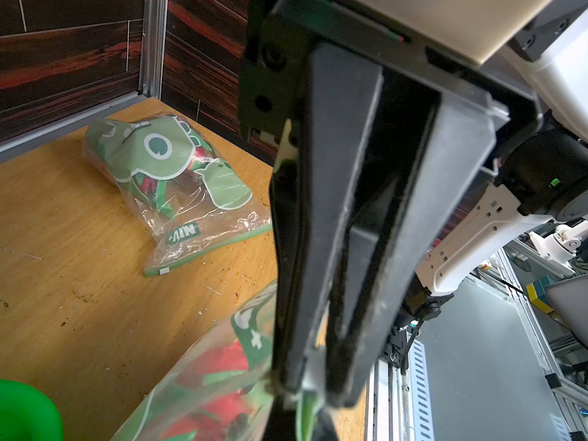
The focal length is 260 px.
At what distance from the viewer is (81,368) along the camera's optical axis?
0.311 m

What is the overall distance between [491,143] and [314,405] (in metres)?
0.079

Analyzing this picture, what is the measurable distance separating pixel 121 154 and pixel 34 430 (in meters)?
0.335

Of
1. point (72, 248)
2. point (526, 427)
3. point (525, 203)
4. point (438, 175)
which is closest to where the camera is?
point (438, 175)

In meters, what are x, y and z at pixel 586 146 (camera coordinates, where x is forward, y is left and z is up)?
(0.260, -0.292, 0.069)

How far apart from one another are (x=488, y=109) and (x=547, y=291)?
4.715ft

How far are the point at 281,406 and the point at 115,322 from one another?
0.382 meters

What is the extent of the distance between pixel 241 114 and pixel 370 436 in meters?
0.481

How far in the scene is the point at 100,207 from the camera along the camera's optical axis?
0.446m

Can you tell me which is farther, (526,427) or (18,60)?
(526,427)

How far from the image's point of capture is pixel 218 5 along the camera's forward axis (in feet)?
1.910

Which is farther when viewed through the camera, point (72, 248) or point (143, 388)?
point (72, 248)

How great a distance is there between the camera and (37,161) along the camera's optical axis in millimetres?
448

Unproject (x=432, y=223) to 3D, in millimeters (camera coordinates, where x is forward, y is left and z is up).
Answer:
(64, -34, -1)

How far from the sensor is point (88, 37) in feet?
1.661

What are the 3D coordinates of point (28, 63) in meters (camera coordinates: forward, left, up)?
(0.431, 0.439, 0.244)

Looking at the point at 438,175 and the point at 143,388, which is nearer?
the point at 438,175

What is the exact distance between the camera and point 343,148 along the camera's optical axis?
0.065 m

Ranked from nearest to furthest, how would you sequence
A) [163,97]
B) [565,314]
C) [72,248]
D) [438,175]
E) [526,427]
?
[438,175] → [72,248] → [526,427] → [163,97] → [565,314]

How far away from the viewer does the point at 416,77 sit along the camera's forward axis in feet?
0.223

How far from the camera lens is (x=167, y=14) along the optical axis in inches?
24.25

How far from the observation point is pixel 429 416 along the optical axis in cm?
46.2

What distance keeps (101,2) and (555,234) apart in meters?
1.757
